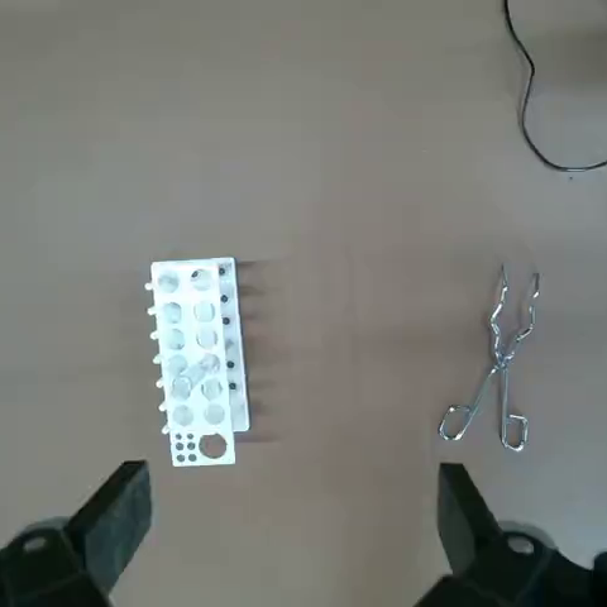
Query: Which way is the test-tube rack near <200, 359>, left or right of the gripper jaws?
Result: Left.
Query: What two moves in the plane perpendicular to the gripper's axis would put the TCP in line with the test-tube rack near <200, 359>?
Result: Left: 128 mm, down: 48 mm.
